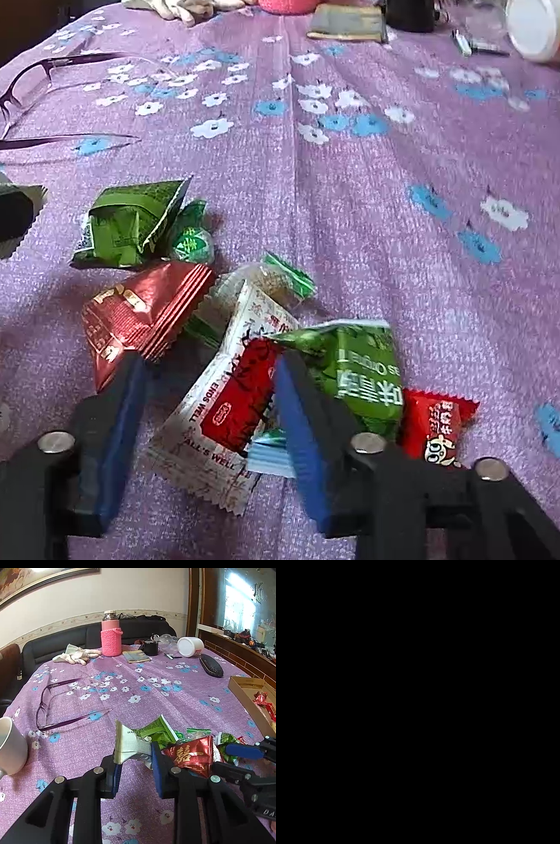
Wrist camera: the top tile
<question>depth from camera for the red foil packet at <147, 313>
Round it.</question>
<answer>approximately 0.13 metres</answer>
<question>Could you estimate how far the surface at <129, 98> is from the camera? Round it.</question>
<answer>approximately 0.30 metres</answer>
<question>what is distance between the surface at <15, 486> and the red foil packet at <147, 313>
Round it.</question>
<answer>approximately 0.07 metres</answer>
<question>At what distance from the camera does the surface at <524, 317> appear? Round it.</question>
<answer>approximately 0.17 metres</answer>
